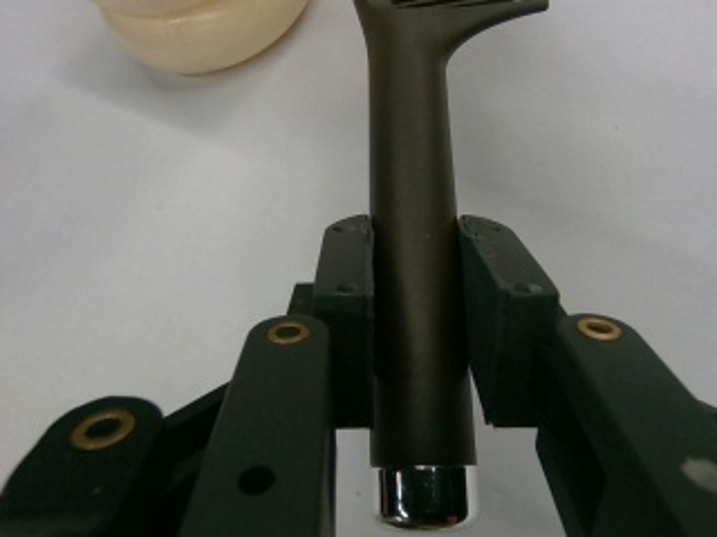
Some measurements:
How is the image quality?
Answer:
The image is a little soft and grainy, but the main shapes are clear.
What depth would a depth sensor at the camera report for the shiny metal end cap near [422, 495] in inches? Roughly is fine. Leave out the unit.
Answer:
3
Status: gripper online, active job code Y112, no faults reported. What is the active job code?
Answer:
Y112
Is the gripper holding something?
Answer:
Yes, it is.
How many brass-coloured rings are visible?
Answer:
Three
